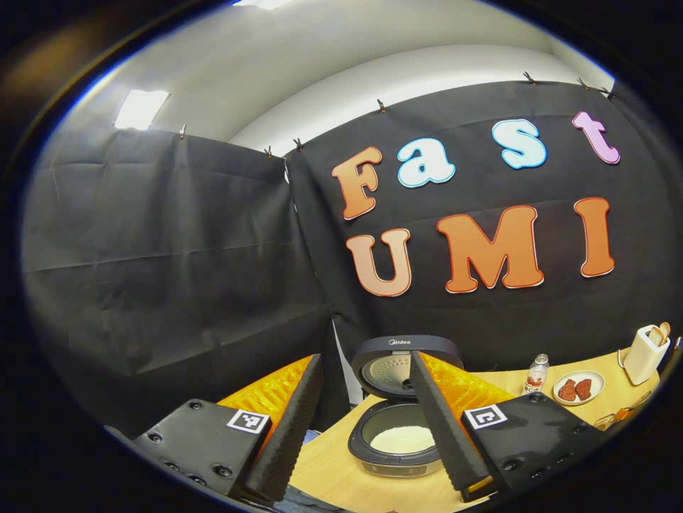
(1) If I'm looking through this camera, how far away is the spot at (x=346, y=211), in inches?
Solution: 42 inches
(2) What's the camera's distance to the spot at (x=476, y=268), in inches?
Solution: 27 inches
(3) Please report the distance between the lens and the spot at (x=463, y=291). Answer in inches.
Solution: 28 inches
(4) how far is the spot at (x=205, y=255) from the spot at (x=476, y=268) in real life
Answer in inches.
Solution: 39 inches
